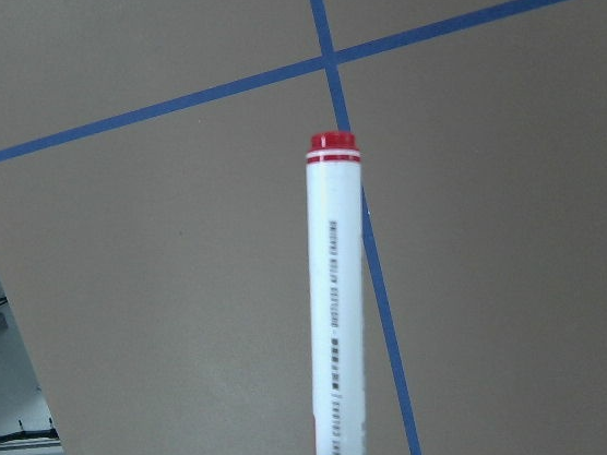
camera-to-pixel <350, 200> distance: 126 millimetres.
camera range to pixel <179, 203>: 471 millimetres.
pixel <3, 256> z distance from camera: 532 millimetres.
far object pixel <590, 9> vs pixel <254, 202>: Pixel <254, 202>.
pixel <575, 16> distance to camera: 364 millimetres.
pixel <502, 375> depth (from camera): 436 millimetres.
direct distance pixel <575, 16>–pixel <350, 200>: 333 millimetres.
